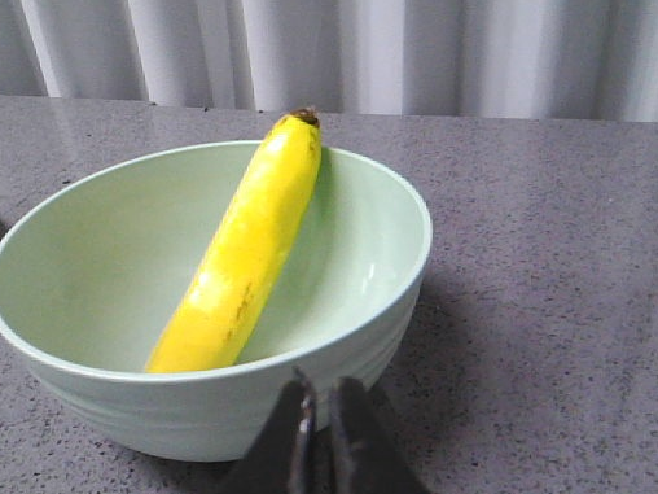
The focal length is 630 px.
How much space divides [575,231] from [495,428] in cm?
19.7

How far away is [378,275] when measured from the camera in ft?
1.109

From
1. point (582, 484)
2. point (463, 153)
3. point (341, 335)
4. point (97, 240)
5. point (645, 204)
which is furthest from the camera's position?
point (463, 153)

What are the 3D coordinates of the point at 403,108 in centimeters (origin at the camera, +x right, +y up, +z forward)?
(7.7, 14.3, 65.6)

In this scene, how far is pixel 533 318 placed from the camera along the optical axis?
0.370 metres

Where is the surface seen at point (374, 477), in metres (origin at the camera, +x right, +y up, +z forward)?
(0.006, -0.029, 0.081)

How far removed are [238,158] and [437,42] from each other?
338mm

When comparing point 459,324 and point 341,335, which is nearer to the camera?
point 341,335

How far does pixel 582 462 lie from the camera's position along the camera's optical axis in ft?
0.935

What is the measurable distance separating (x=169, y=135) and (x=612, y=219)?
0.418 metres

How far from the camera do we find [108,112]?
712mm

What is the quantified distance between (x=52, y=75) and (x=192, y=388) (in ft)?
2.155

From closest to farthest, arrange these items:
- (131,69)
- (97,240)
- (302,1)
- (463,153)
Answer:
(97,240) < (463,153) < (302,1) < (131,69)

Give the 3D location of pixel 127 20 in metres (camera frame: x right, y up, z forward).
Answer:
(-0.225, 0.253, 0.710)

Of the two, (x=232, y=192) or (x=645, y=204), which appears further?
(x=645, y=204)

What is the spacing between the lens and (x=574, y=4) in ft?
1.890

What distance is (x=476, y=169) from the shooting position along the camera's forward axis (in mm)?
540

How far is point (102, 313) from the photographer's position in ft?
1.091

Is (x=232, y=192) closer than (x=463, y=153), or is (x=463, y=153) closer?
(x=232, y=192)

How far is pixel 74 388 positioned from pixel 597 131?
1.705 feet

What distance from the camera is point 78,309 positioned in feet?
1.052

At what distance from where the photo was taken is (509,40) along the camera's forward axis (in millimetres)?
610

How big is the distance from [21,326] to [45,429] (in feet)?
0.257
